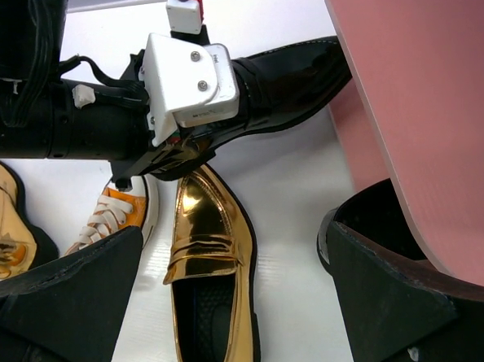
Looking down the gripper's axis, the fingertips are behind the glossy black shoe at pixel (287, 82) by 23 cm.
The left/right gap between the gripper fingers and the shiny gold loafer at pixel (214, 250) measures 3 cm to the left.
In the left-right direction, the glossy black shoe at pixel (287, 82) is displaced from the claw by 5 cm to the right.
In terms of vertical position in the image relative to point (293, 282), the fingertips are further up.
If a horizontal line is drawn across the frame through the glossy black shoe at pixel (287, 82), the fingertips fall below it.
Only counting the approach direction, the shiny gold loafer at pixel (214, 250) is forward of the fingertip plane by 10 cm.
